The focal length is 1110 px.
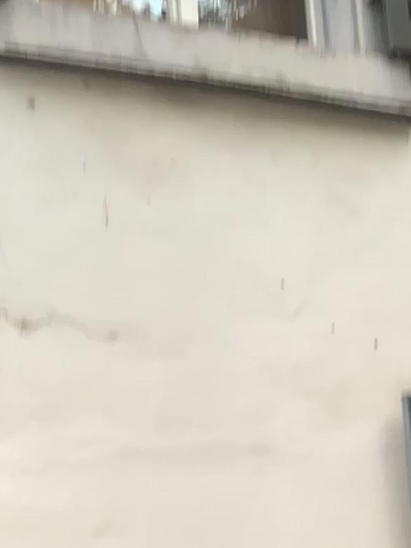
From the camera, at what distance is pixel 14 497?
2.87 m

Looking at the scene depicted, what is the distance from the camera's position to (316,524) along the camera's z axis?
317cm

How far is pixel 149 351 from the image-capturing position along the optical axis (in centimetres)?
314

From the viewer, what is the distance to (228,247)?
3.32 meters

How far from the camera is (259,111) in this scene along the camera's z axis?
3.50 metres

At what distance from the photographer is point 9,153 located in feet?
10.3

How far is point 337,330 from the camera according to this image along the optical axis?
3.38 m

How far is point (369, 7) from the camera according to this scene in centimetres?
379

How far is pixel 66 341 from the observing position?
10.0 ft
